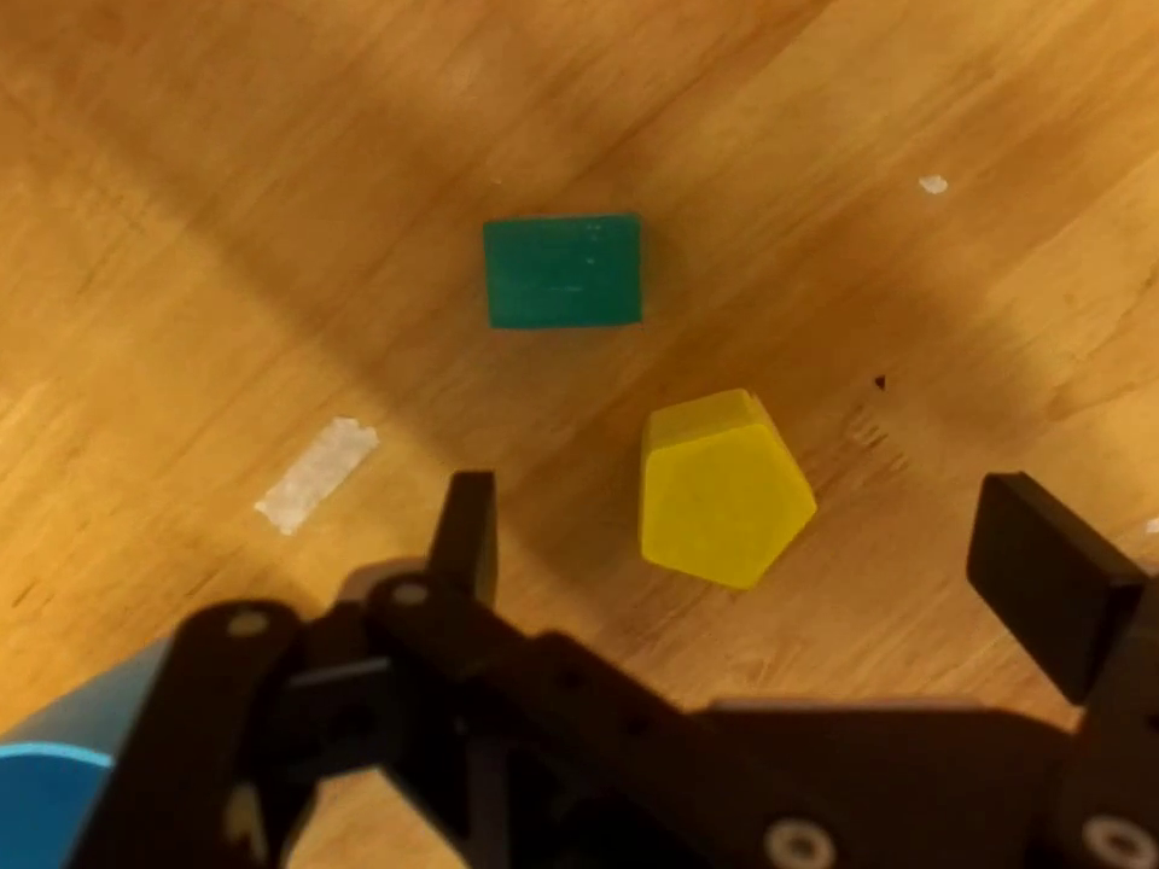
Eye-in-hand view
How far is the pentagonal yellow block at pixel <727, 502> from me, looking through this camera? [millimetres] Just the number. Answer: 194
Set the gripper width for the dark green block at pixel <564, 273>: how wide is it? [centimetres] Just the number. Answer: 2.3
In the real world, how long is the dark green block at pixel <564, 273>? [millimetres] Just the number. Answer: 33
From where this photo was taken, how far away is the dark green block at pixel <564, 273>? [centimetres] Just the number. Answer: 19.2
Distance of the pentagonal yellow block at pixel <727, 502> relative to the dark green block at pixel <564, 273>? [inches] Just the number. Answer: 2.4
